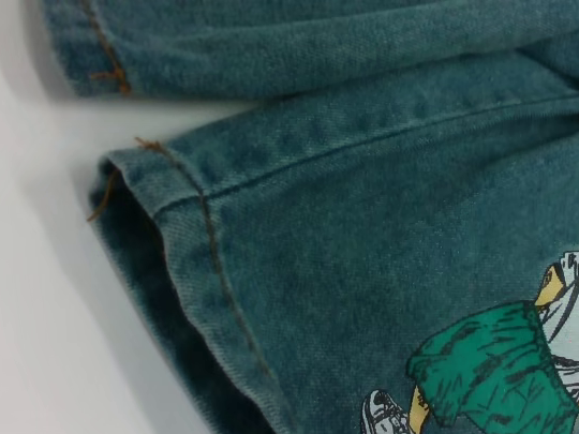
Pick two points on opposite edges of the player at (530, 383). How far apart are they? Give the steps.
Real span ≈ 5.5 cm
Edge pixels: (468, 317), (571, 428)
Span in pixels = √((571 − 468)² + (428 − 317)²) = 151 px
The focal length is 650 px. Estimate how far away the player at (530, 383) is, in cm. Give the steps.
Distance = focal length × real span ÷ span in pixels = 650 × 5.5 ÷ 151 = 23.7 cm
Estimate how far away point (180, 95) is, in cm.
19.7
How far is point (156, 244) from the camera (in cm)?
18.2
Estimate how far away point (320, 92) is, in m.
0.219
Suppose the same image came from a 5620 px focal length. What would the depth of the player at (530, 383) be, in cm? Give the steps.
Distance = focal length × real span ÷ span in pixels = 5620 × 5.5 ÷ 151 = 204.7 cm
